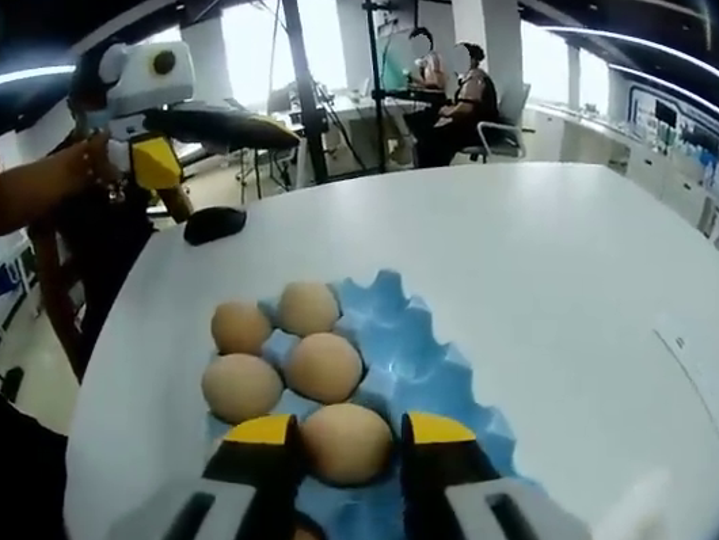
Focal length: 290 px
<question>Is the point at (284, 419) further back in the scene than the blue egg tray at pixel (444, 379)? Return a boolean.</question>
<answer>false</answer>
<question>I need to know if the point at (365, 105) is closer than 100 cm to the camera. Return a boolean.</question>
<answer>false</answer>
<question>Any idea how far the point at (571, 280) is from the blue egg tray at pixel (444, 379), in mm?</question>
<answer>203 mm</answer>
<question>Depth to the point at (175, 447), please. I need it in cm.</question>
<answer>13.7 cm</answer>
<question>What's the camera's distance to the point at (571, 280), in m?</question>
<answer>0.236 m</answer>
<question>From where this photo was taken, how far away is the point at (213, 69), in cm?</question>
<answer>289.5 cm</answer>
